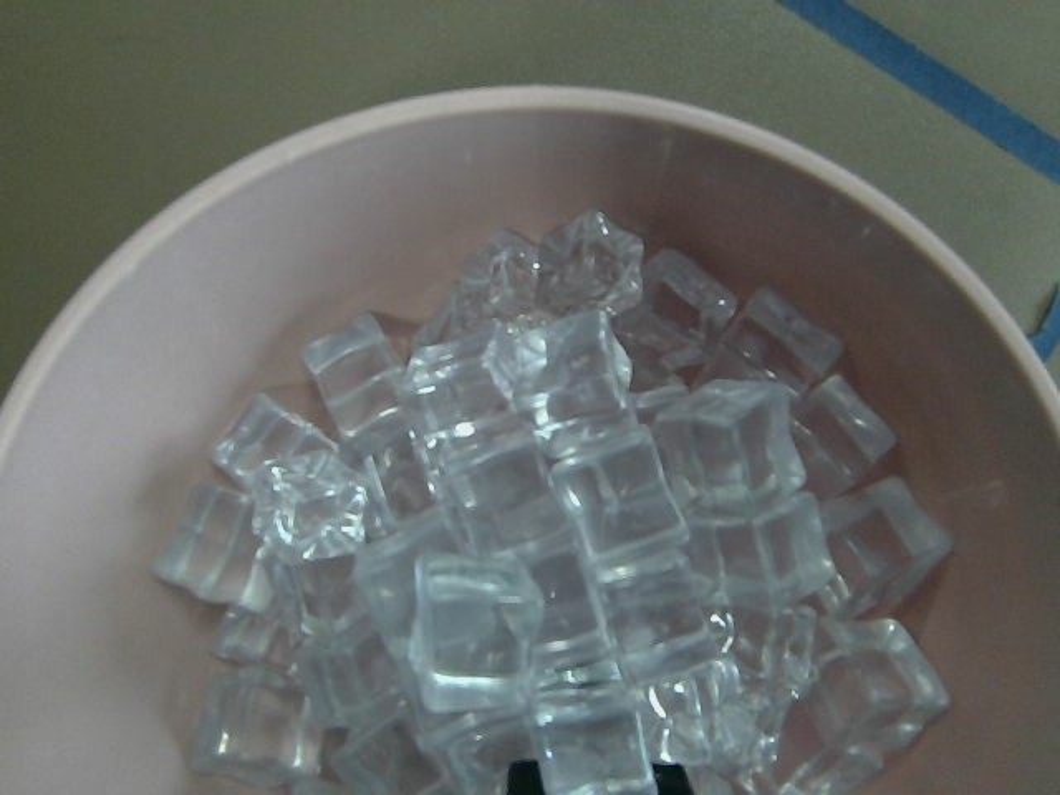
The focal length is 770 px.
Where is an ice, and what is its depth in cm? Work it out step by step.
Location: (840, 438)
Edge pixels: (797, 403), (864, 474)
Span in pixels = sqrt((864 - 797)^2 + (474 - 403)^2) = 98 px
Actual span: about 2.2 cm
Distance = focal length * actual span / span in pixels = 770 * 2.2 / 98 = 17.3 cm
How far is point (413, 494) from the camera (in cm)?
17.1
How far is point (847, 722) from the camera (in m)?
0.17
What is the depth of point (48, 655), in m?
0.15
